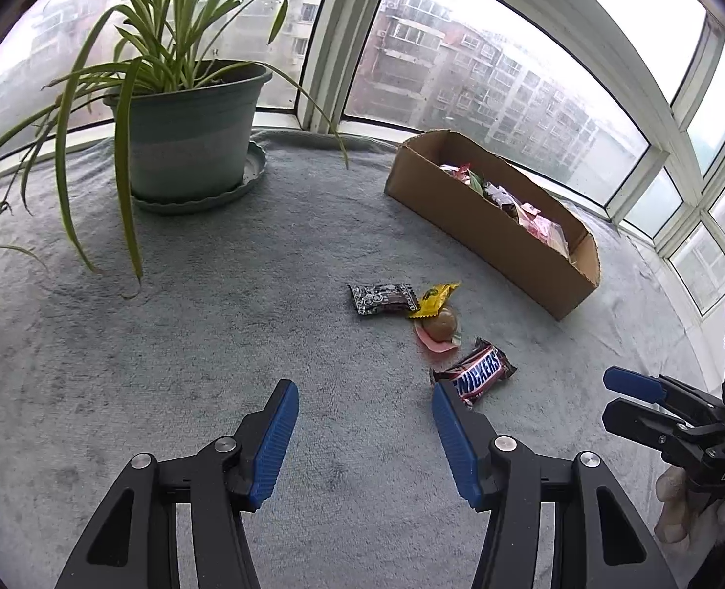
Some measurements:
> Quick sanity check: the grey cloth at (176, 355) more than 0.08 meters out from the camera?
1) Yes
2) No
1) Yes
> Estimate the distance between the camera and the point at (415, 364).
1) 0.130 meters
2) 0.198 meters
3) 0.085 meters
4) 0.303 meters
2) 0.198 meters
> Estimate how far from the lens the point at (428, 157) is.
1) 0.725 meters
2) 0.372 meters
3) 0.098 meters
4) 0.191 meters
2) 0.372 meters
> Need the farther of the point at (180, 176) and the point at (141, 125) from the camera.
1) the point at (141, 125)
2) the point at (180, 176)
2) the point at (180, 176)
